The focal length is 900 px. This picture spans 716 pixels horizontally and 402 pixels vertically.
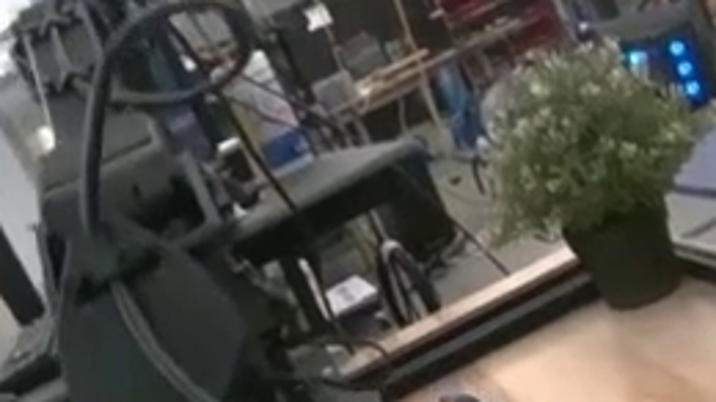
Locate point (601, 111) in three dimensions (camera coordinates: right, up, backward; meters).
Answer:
(0.181, 0.066, -0.683)

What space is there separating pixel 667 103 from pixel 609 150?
67mm

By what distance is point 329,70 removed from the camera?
4.263m

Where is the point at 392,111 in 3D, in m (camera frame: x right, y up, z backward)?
(0.158, 0.414, -4.287)

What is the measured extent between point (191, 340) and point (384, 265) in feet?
4.625

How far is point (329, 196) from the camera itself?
1.243 meters

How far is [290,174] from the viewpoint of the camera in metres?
1.448

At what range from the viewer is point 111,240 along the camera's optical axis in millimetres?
306

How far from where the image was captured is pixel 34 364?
1219mm

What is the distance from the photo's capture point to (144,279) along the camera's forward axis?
299mm

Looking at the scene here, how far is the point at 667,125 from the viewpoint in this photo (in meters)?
0.690

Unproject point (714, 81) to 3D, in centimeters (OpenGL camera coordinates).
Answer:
(169.1, 56.1, -435.9)

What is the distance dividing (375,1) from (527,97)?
3645 mm

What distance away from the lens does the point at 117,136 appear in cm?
39.8

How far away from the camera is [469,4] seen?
4291mm
